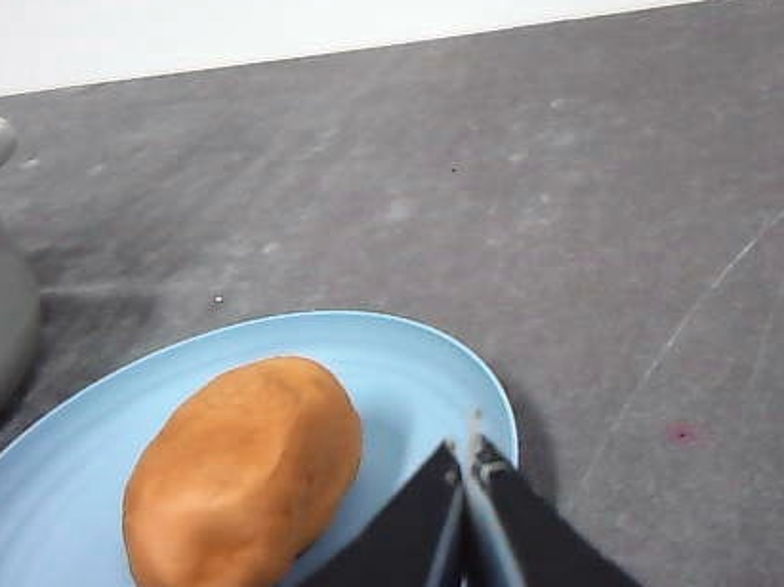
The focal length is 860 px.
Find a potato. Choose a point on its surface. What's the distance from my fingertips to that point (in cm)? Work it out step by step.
Where the fingertips would meet: at (466, 460), depth ≈ 13.4 cm
Potato: at (243, 481), depth ≈ 24.5 cm
Forward = object depth - fingertip depth = 24.5 - 13.4 = 11.1 cm
Right of the fingertips ≈ -6.4 cm
Down from the fingertips ≈ 2.7 cm
Straight-line distance = √(forward² + right² + down²) = √(11.1² + (-6.4)² + 2.7²) = 13.1 cm
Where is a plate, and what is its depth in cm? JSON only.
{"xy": [14, 528], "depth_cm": 30.9}
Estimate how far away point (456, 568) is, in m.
0.113
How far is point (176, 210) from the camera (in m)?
0.557
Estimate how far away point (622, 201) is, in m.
0.457
